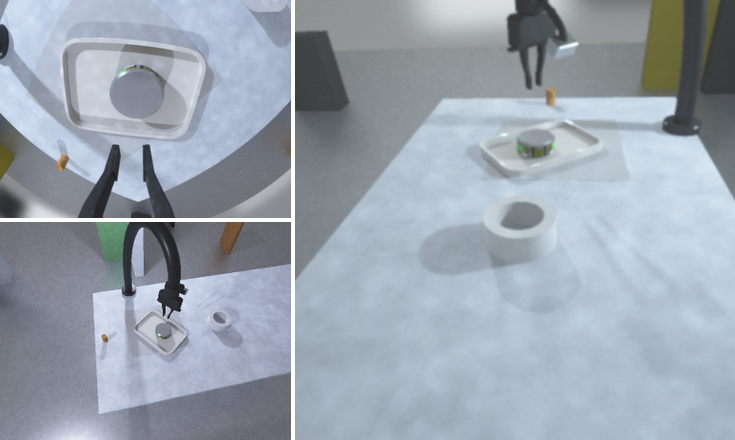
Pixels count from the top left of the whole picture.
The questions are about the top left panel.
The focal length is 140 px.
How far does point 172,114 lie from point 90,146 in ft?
0.70

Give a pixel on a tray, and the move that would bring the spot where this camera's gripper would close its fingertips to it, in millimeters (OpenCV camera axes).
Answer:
[101,67], offset (-62, -105, 105)

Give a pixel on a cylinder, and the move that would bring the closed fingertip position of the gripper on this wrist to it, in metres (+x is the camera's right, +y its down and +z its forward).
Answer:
(62, 162), offset (-0.215, 0.112, 0.200)

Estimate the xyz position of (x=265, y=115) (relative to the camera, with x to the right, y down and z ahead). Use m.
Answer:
(0.319, 0.017, 0.273)

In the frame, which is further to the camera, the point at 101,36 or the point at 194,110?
the point at 194,110

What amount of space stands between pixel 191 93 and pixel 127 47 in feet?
0.45

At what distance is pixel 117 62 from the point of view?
215 millimetres

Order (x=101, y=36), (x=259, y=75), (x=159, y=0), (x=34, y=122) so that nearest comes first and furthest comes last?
1. (x=159, y=0)
2. (x=101, y=36)
3. (x=259, y=75)
4. (x=34, y=122)

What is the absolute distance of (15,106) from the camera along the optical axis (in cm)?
26.1

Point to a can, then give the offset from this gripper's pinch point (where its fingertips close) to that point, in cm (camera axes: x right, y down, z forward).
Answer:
(136,91), offset (0.0, -6.0, 9.0)

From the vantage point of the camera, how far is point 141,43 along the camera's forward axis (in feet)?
0.62

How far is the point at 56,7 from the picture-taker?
16.2 centimetres

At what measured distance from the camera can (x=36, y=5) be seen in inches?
5.98

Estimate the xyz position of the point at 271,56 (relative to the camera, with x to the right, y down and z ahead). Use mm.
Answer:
(272, -113, 198)

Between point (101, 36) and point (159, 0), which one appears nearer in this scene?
point (159, 0)

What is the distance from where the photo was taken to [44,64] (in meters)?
0.21

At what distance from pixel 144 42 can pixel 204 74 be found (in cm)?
10.8

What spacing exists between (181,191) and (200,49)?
2.21m

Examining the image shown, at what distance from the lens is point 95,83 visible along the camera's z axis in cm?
23.3

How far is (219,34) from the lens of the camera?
19.0cm
